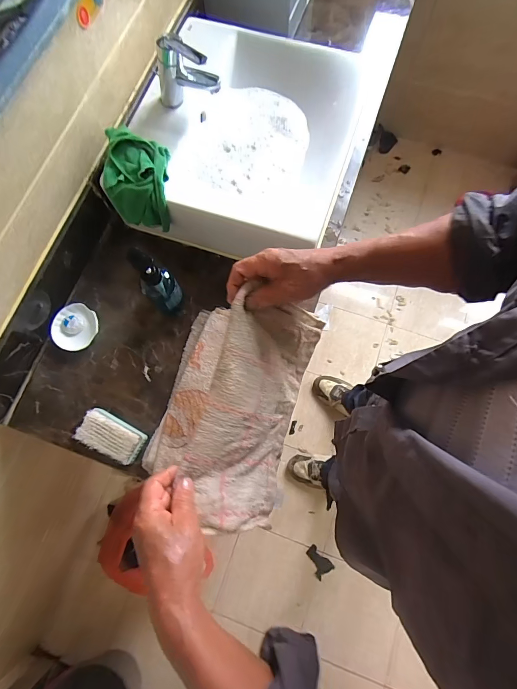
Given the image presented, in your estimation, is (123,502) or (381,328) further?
(381,328)

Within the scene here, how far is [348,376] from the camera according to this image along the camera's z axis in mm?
1391

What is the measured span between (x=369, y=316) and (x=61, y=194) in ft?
3.864

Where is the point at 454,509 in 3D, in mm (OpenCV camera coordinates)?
(111, 93, 192)

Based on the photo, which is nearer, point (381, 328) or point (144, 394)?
point (144, 394)

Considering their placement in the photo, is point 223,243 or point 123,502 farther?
point 123,502

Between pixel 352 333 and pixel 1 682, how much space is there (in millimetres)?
1745

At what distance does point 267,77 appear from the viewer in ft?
2.499

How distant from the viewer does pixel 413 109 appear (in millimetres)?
1499

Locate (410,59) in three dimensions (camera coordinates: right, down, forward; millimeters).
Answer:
(586, -1100, 1316)

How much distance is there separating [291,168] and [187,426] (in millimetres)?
574

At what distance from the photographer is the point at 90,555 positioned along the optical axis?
4.695 ft

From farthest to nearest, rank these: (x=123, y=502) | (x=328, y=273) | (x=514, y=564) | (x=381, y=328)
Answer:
(x=381, y=328)
(x=123, y=502)
(x=328, y=273)
(x=514, y=564)

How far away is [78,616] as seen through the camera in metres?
1.354

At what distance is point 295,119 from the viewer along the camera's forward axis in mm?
754

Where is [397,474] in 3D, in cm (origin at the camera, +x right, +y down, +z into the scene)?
(10.3, 9.6, 25.3)

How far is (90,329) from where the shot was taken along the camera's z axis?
719mm

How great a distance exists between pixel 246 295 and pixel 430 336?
121.2 cm

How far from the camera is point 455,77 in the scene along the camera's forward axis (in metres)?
1.405

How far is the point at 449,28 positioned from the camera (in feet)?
4.117

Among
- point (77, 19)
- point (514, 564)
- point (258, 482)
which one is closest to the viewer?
point (514, 564)

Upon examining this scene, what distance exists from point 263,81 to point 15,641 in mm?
1966

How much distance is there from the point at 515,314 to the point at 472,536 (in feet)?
0.446
